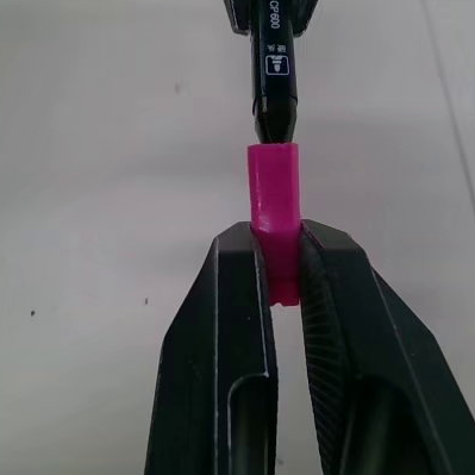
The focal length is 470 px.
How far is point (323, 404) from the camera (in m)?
0.07
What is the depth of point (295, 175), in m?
0.10
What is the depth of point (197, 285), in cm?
7.6
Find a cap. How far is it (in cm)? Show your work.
Position in the image: (273, 212)
Endpoints: (273, 144), (277, 303)
Span in pixels = sqrt((277 - 273)^2 + (303 - 144)^2) = 159 px
Real span ≈ 3.2 cm
Depth = focal length * real span / span in pixels = 470 * 3.2 / 159 = 9.5 cm
